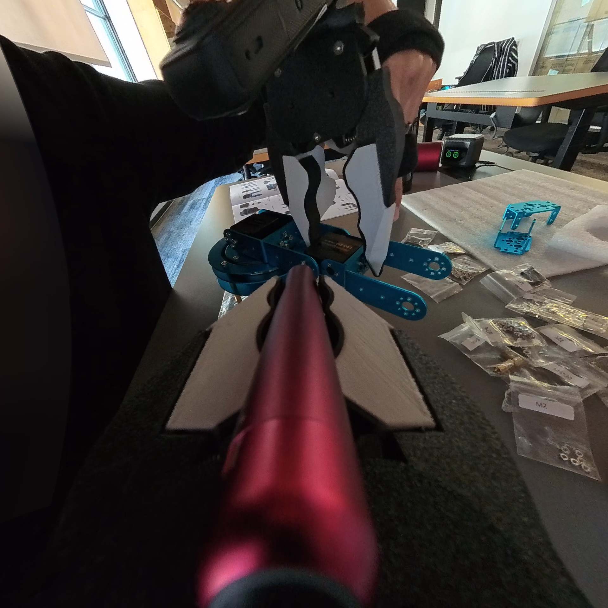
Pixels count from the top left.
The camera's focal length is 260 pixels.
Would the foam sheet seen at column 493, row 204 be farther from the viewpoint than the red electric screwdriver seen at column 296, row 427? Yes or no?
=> yes
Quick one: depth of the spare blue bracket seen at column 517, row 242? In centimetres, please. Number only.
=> 34.0
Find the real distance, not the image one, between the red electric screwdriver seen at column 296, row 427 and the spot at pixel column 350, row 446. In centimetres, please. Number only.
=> 1.2
